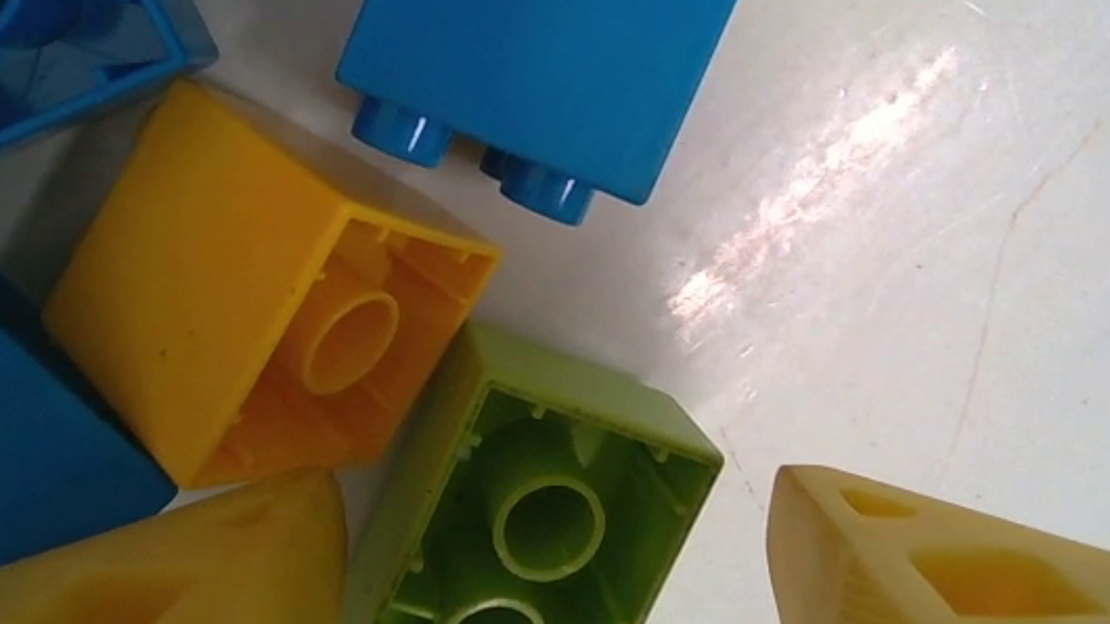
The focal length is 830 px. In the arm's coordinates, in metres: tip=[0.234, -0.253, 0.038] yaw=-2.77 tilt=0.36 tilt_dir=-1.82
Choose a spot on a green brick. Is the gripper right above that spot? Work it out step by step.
Green brick: at (520, 532)
Going straight down, the gripper lands at: (551, 502)
Gap right in the picture ≈ -0.003 m
Gap up in the picture ≈ -0.005 m
Picture right, in the arm's axes = (cos(yaw), sin(yaw)) = (cos(-2.77), sin(-2.77)) = (-0.932, -0.363)
Picture up, in the arm's axes = (-sin(yaw), cos(yaw)) = (0.363, -0.932)
Move = gap right × picture right + gap up × picture up = -0.003 × (-0.932, -0.363) + (-0.005) × (0.363, -0.932) = (0.001, 0.006) m
New position = tip + move = (0.234, -0.253) + (0.001, 0.006) = (0.235, -0.247) m
Length of the move = √(0.001² + 0.006²) = 0.006 m
Lined up (within 0.02 m)? 0.006 < 0.02, so yes
